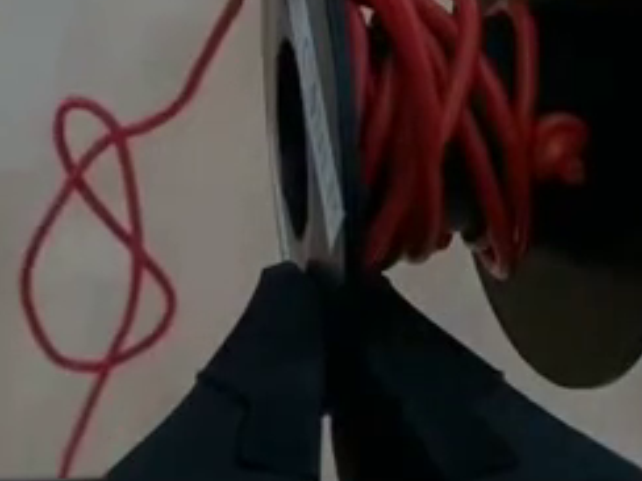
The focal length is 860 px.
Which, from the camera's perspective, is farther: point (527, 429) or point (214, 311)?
point (214, 311)

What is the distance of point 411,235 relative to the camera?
0.104m

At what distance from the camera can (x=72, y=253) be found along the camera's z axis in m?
0.339

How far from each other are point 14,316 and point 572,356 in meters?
0.257

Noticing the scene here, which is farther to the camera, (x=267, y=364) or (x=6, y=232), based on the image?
(x=6, y=232)

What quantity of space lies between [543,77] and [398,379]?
0.054 metres

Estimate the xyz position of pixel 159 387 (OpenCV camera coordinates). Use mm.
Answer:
(-59, 52, 309)

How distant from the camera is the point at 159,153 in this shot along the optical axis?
369 mm

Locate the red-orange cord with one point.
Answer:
(430, 74)

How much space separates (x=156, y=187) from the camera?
35.9 centimetres

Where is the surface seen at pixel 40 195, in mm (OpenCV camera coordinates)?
(-119, -19, 354)

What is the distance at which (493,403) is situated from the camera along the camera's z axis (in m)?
0.073

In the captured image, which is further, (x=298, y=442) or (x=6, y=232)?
(x=6, y=232)

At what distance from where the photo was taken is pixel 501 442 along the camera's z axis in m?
0.066

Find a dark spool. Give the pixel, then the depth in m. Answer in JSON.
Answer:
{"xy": [551, 98], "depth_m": 0.112}

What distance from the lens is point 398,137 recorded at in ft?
0.334

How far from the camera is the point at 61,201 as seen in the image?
351 mm

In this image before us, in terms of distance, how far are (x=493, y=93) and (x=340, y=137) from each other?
0.021m

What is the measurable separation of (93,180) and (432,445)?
31.4cm
